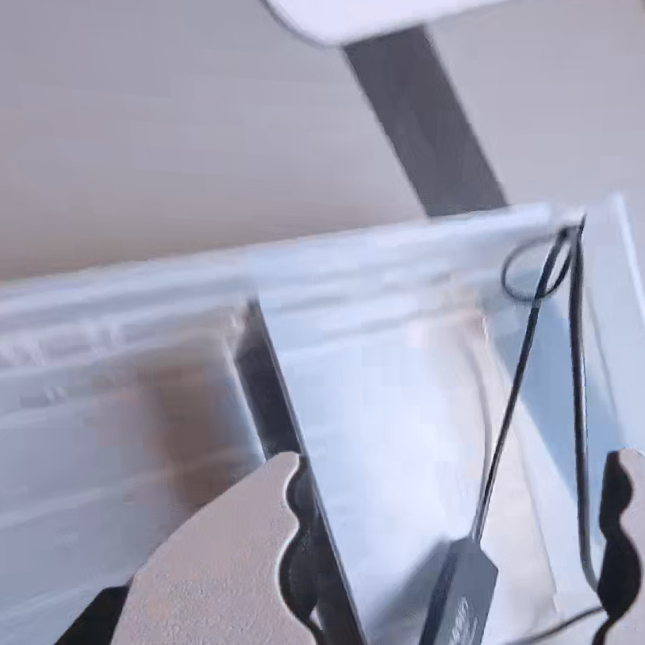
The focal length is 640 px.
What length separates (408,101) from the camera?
0.352 metres

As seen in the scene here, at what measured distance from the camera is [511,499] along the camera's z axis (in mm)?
323

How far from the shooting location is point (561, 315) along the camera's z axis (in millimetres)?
350

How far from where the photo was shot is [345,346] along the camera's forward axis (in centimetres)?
31.9

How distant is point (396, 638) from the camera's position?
0.291 m

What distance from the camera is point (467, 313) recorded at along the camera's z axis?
1.111 feet

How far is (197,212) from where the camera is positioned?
0.316m

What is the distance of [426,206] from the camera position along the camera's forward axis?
34.4 centimetres

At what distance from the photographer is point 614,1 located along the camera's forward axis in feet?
1.304
